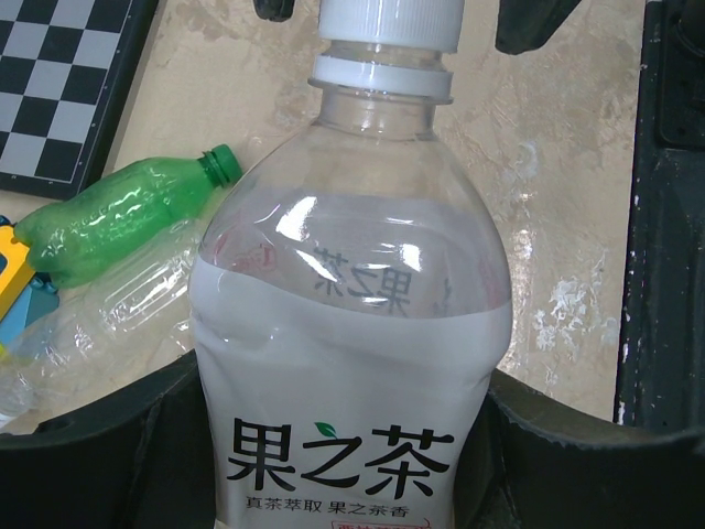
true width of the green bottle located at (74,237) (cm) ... 5
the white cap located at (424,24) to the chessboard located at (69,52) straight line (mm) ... 426
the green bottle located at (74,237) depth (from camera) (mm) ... 298
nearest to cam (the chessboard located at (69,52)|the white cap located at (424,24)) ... white cap
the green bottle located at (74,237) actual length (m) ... 0.16
